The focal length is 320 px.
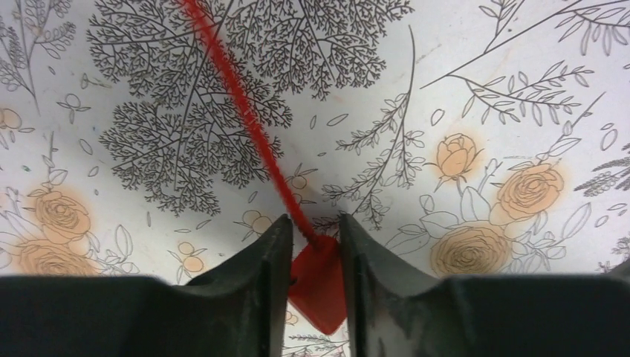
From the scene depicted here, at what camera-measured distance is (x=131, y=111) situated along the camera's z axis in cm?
13.0

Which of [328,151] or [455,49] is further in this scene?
[328,151]

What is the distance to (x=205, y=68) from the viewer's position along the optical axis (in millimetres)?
120

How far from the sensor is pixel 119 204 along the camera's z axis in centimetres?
15.2

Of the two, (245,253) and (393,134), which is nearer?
(245,253)

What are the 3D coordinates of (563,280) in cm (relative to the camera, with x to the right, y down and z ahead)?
(2.7, 1.1, 3.4)

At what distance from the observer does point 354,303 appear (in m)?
0.09

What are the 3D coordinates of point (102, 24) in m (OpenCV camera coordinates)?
(-0.078, -0.057, 0.114)

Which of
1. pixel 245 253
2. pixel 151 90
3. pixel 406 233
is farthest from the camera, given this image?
pixel 406 233

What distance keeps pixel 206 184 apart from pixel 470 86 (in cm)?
11.7

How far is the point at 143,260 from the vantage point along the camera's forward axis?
0.17 m

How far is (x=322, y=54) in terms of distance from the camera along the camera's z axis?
116 millimetres

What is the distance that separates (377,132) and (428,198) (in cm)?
4.0

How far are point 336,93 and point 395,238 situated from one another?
76mm

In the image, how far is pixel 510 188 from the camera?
14.0cm

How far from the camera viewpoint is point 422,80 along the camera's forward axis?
12.0cm

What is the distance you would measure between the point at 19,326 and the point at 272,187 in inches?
4.48

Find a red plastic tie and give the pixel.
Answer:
(319, 281)
